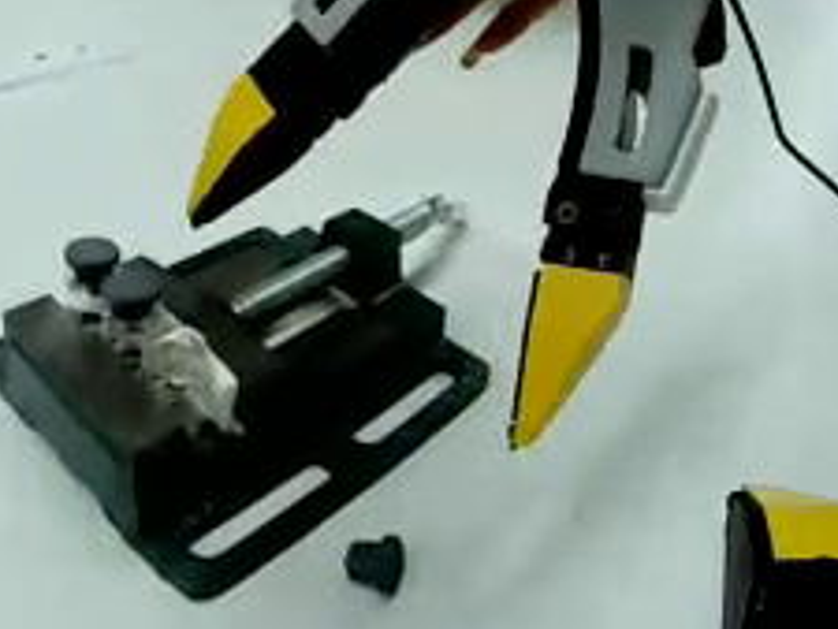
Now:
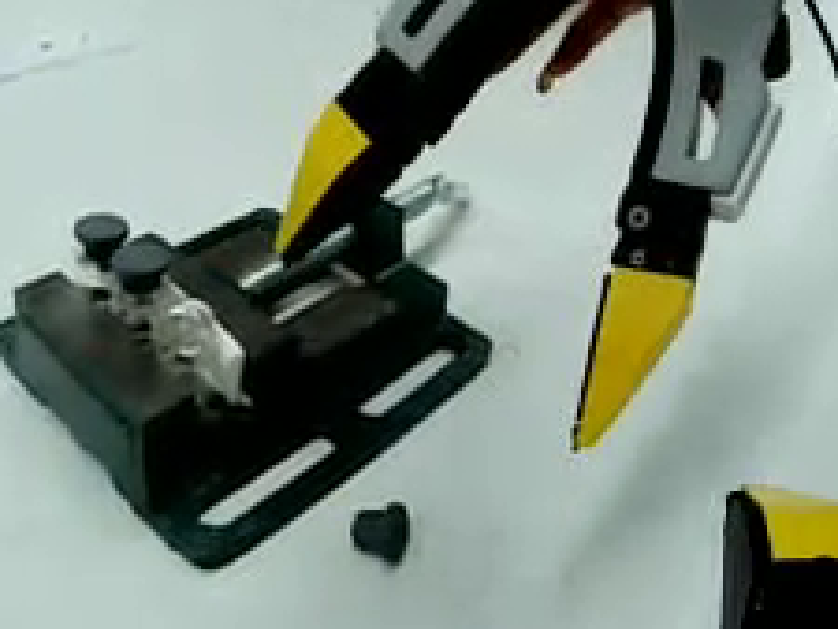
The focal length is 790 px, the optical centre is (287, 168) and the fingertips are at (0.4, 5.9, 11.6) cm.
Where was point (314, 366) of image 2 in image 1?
[309, 393]
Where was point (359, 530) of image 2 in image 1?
[352, 561]
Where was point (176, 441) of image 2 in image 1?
[168, 471]
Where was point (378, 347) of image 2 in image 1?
[374, 373]
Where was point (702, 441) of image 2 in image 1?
[699, 462]
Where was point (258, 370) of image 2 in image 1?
[252, 398]
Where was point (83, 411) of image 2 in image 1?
[73, 438]
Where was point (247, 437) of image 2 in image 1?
[240, 466]
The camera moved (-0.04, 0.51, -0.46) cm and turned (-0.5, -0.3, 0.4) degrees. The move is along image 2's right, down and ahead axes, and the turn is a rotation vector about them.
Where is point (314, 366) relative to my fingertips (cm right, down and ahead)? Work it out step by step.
Match in image 1: (309, 393)
Lens distortion: too large to triangulate
Depth ≈ 25.8 cm
Right of the camera = (x - centre x) · depth / focal length = (314 - 287) · 25.8 / 790 = 0.9 cm
Down from the camera = (y - centre y) · depth / focal length = (366 - 168) · 25.8 / 790 = 6.5 cm
From the fingertips = (right, down, depth) - fingertips = (0.9, 6.5, 25.8) - (0.4, 5.9, 11.6) = (0.5, 0.6, 14.2) cm
Between the fingers? no
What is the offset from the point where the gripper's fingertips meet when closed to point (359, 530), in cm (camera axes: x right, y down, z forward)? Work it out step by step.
Match in image 1: (352, 561)
Lens distortion: too large to triangulate
Depth ≈ 21.4 cm
Right of the camera ≈ 2.1 cm
Down from the camera ≈ 10.6 cm
From the fingertips = (right, down, depth) - fingertips = (2.1, 10.6, 21.4) - (0.4, 5.9, 11.6) = (1.7, 4.7, 9.8) cm
Between the fingers? no
